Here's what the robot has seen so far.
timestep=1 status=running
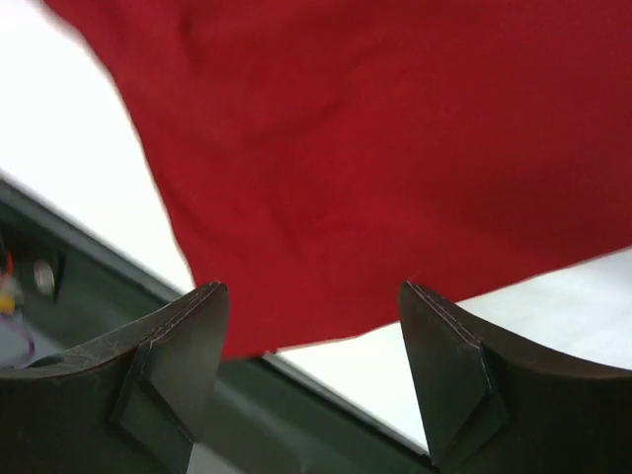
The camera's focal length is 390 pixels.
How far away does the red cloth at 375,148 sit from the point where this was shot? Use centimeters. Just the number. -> 27.8
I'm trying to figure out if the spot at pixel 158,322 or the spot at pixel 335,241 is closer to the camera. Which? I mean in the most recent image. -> spot at pixel 158,322
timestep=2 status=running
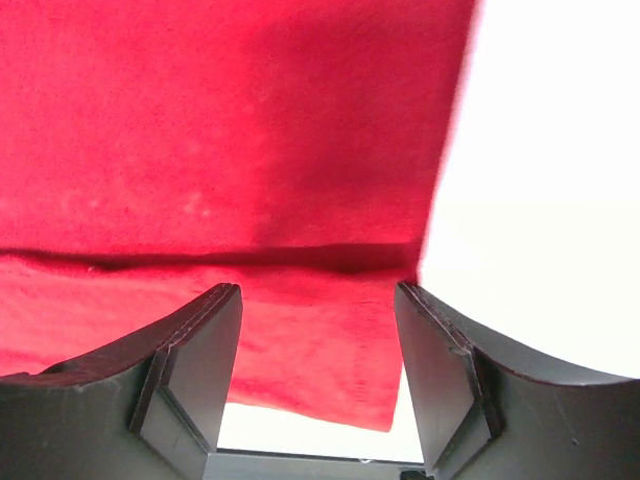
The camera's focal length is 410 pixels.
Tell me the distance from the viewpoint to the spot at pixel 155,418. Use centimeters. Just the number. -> 7.6
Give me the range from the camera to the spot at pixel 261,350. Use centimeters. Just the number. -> 20.6
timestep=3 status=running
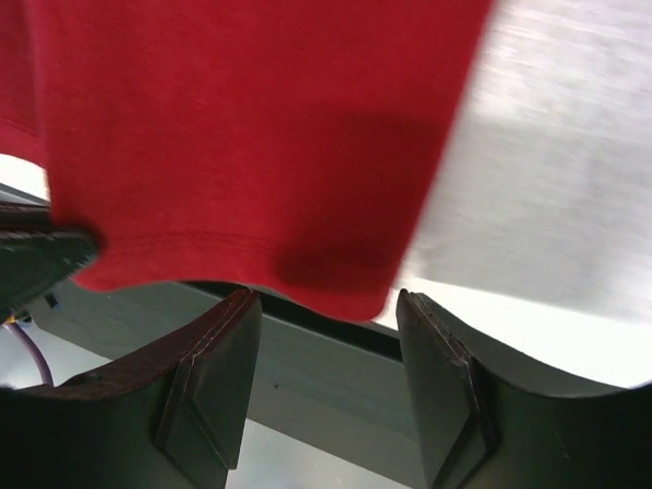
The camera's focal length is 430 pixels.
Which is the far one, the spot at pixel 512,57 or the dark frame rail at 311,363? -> dark frame rail at 311,363
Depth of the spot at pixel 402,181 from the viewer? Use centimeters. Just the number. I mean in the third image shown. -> 12.8
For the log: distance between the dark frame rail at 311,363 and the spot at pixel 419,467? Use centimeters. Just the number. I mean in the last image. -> 10.1
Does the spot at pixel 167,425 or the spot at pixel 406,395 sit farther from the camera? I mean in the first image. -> spot at pixel 406,395
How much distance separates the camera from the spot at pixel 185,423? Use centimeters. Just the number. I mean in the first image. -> 10.1
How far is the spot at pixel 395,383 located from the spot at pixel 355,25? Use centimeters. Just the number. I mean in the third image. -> 16.6
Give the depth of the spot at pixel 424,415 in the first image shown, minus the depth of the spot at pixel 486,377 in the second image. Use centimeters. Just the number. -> 4.7
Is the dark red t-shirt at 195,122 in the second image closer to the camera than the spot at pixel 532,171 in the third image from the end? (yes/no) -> Yes.
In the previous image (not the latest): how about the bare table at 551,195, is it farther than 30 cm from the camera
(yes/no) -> No.
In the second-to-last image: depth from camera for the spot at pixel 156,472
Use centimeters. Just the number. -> 7.7
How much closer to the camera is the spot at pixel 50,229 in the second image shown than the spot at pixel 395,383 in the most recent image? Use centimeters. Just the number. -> 4.0
